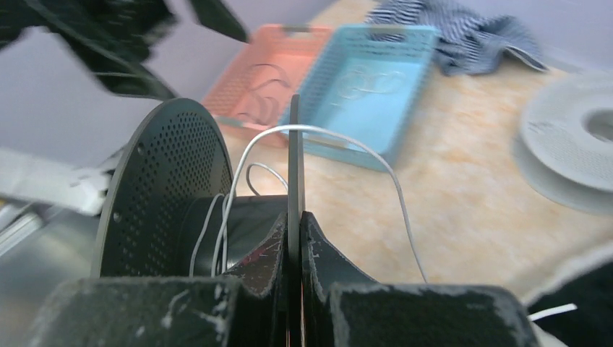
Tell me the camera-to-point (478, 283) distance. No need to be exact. 16 inches.
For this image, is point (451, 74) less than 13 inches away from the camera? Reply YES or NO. NO.
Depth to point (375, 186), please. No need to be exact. 21 inches.
